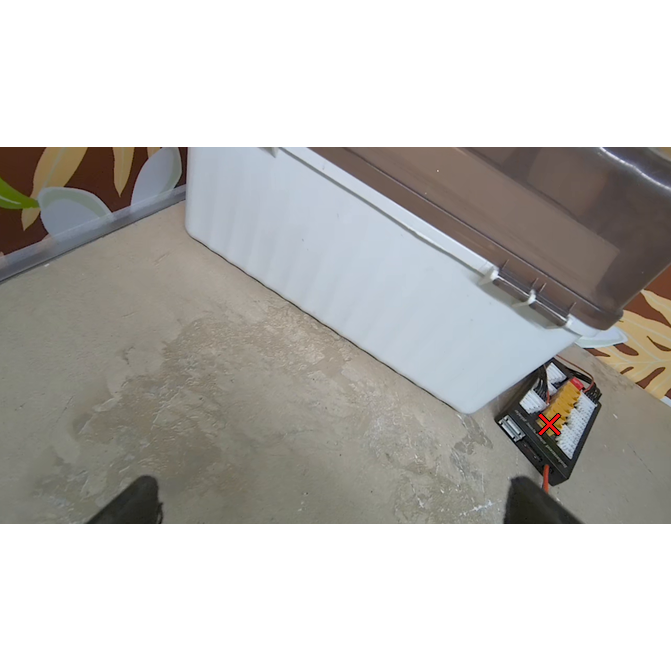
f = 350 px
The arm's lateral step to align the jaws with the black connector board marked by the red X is 20.5 cm right.
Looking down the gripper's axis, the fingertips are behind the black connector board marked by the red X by 18.0 cm.
